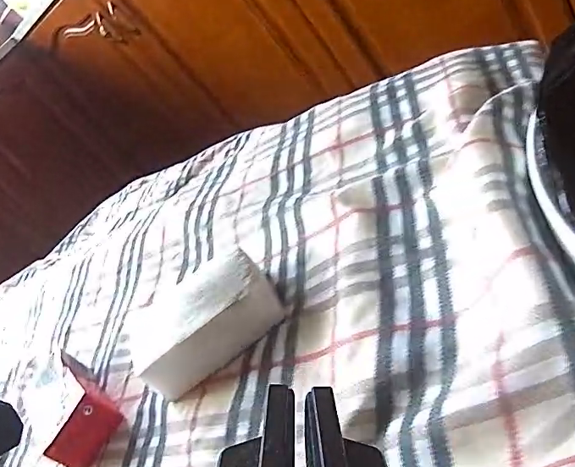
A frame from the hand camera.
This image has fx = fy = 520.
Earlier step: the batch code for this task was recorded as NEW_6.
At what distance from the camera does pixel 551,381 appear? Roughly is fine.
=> 5 in from the camera.
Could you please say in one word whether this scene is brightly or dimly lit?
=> Brightly
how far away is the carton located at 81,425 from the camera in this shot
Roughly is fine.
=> The depth is 10 in.
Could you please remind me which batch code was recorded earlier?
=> The batch code recorded earlier was NEW_6.
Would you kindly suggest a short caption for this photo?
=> Gripper above boxes on plaid cloth
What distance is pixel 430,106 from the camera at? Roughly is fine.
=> Pixel 430,106 sits about 11 in away.
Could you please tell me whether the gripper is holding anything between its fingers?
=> No, there is nothing between the gripper's fingers.
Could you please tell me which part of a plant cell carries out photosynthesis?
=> The chloroplast
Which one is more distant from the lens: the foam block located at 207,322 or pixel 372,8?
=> Pixel 372,8 is farther.
